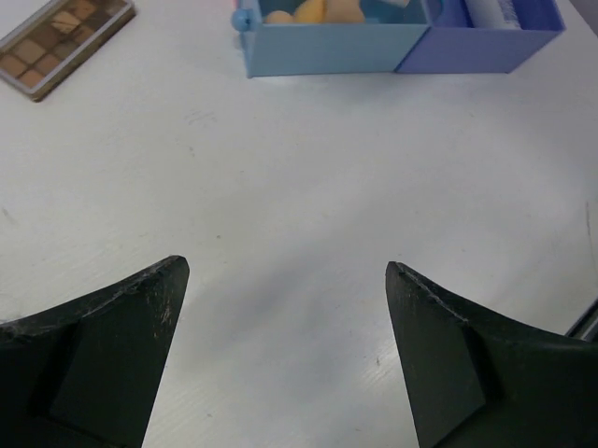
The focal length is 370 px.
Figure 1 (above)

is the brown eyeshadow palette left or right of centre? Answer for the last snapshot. Left
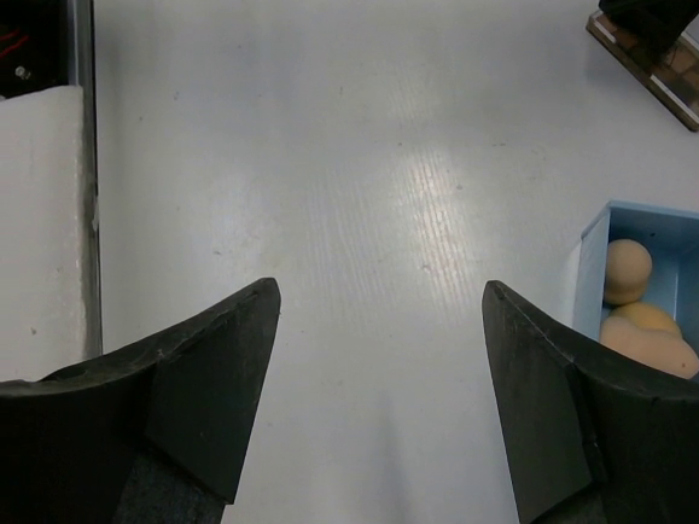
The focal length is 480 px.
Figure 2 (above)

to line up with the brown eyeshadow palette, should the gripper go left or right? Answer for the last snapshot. Right
